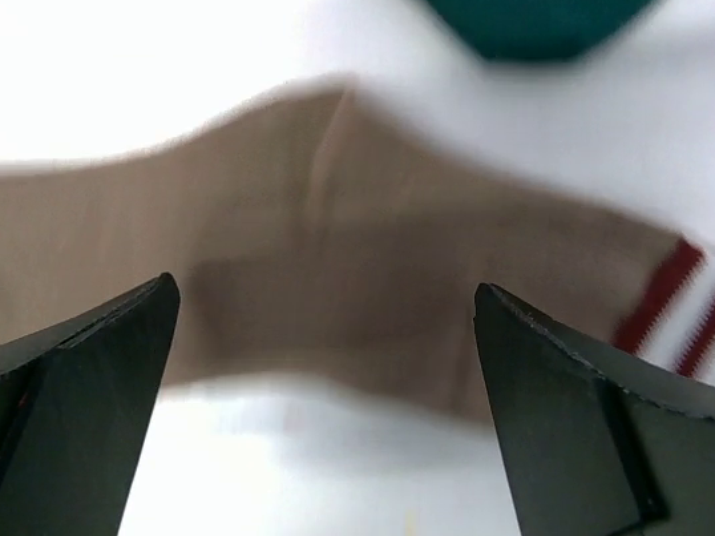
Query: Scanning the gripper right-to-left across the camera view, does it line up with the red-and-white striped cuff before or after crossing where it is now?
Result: Before
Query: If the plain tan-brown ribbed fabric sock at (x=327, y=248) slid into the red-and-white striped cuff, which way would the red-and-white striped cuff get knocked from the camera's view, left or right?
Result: Right
